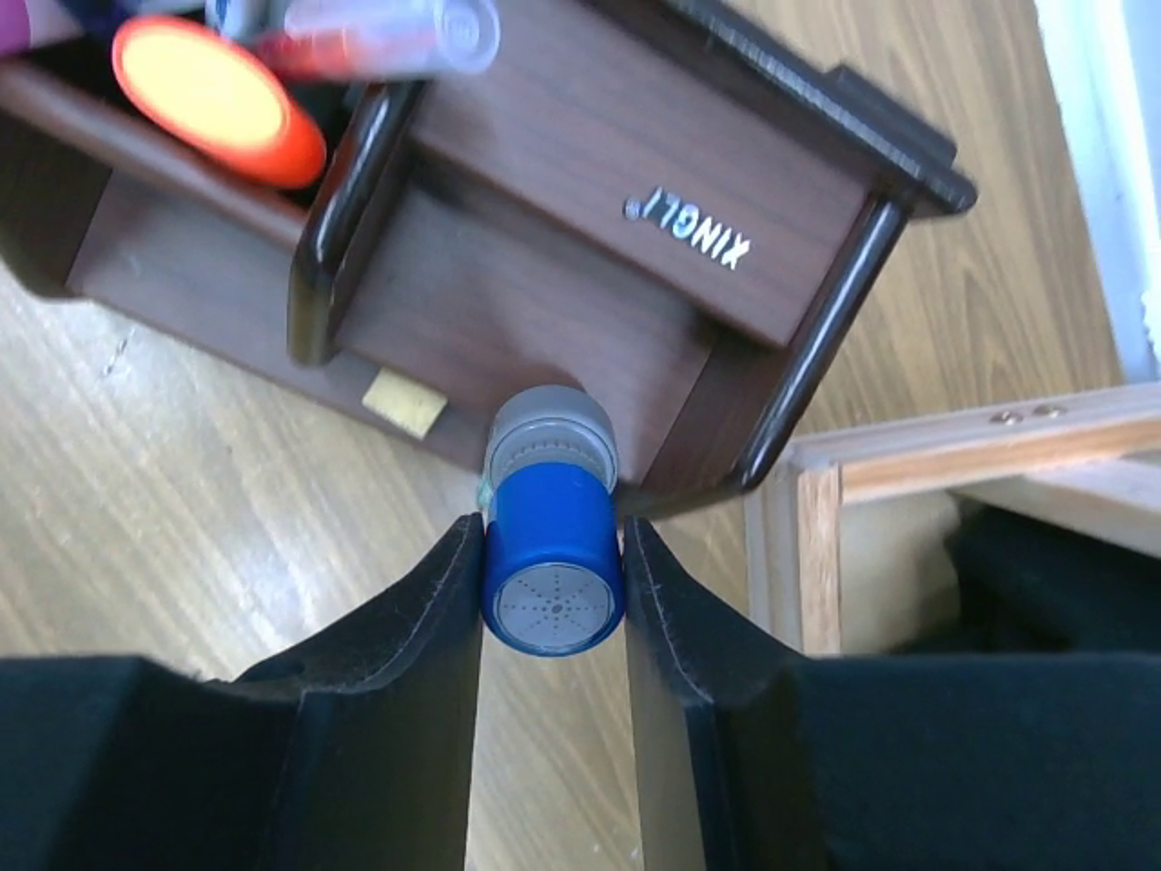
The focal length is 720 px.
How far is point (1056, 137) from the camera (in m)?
0.311
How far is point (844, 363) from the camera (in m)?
0.309
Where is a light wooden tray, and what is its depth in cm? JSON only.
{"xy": [944, 454], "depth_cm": 26.6}
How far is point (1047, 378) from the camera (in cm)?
33.3
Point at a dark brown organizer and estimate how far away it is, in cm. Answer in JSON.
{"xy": [617, 200], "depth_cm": 14.7}
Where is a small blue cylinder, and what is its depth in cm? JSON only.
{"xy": [552, 567], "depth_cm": 12.3}
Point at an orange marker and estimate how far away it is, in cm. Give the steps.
Position in the image: (204, 88)
Edges: (190, 145), (250, 52)
Size in the image = sqrt((250 - 190)**2 + (145 - 52)**2) = 111 px
Real size ~ 1.7 cm
Depth = focal length * real size / size in the image = 720 * 1.7 / 111 = 11.0 cm
